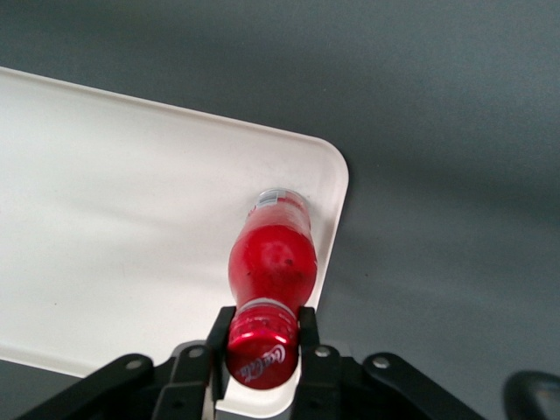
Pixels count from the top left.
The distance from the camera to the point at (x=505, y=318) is 31.4 cm.
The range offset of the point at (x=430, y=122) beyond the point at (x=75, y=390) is 20.2 cm.
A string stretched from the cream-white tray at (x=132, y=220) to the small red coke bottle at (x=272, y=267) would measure 20.1 cm.
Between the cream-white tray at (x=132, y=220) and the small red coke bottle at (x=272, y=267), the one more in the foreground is the small red coke bottle.
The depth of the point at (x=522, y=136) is 29.3 cm.
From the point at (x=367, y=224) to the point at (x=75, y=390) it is 25.5 cm.
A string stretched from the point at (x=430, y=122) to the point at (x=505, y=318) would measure 19.7 cm.
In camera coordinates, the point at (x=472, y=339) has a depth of 31.7 cm.
